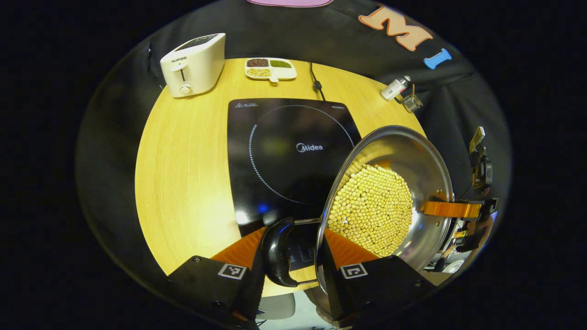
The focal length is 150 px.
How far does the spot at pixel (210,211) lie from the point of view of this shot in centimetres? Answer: 22.6 cm
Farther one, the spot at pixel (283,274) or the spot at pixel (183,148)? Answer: the spot at pixel (183,148)
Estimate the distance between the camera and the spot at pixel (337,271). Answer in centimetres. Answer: 6.5 cm
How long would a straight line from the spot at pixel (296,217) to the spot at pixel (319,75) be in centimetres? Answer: 54.1 cm
